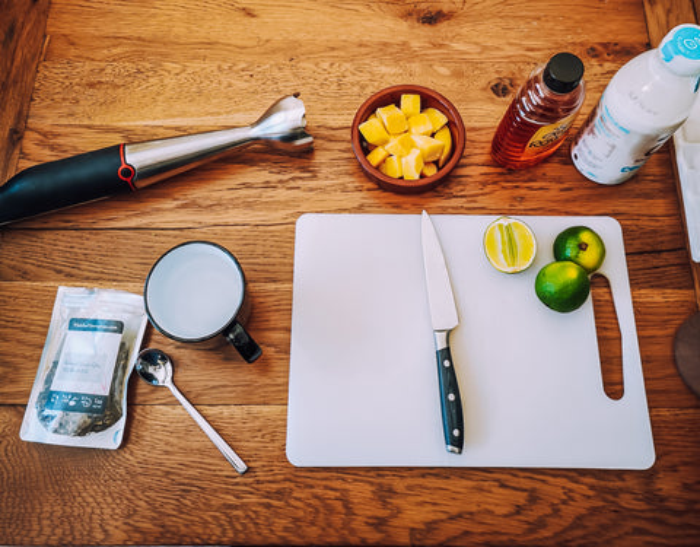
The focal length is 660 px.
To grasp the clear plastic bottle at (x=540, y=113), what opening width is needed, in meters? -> 0.058 metres
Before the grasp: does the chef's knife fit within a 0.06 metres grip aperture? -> yes
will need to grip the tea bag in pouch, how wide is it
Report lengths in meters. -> 0.083 metres
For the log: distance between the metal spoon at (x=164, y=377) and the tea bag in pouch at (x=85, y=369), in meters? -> 0.074 metres
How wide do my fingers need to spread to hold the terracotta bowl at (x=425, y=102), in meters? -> 0.111 metres
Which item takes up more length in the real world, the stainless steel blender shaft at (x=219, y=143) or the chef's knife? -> the chef's knife
